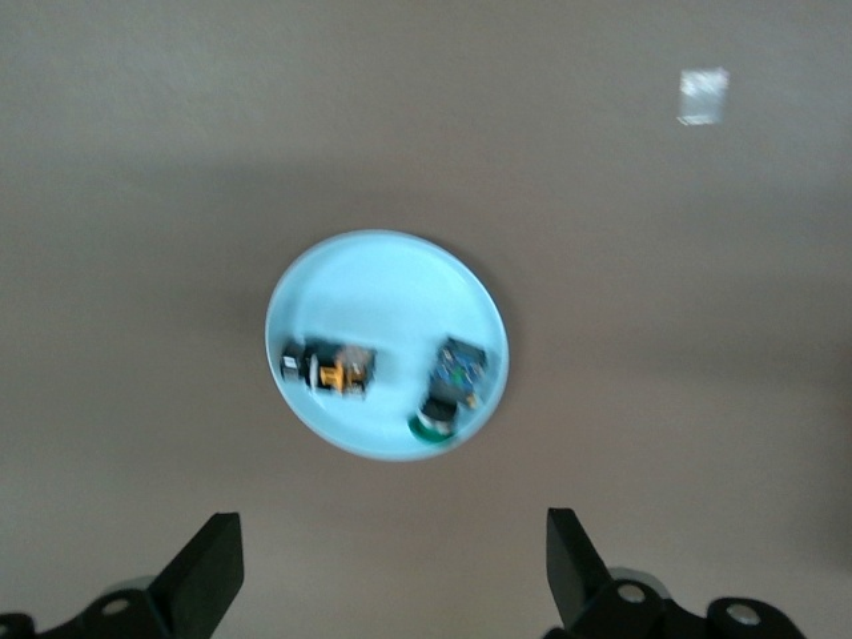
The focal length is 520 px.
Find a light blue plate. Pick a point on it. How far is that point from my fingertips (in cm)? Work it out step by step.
Where the fingertips would meet: at (397, 520), depth ≈ 16.4 cm
Light blue plate: at (386, 292), depth ≈ 39.1 cm
Forward = object depth − fingertip depth = 39.1 − 16.4 = 22.7 cm
Right of the fingertips ≈ -2.2 cm
Down from the fingertips ≈ -8.7 cm
Straight-line distance = √(forward² + right² + down²) = √(22.7² + (-2.2)² + (-8.7)²) = 24.4 cm
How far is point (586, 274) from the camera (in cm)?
37.0
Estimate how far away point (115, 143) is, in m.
0.38
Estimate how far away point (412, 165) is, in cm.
35.8
